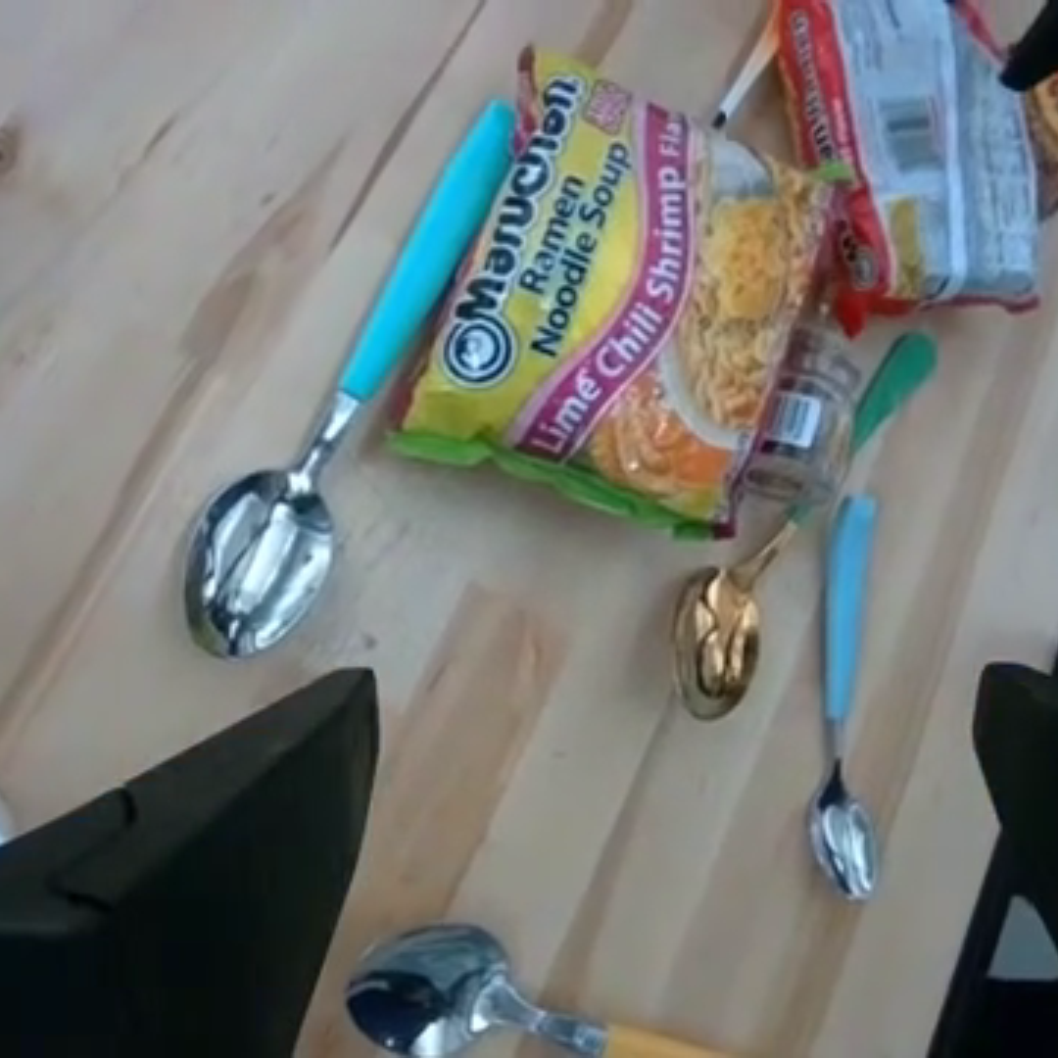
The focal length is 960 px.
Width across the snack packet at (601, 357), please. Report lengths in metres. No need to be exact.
roughly 0.10 m

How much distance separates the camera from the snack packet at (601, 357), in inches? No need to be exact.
roughly 11 in

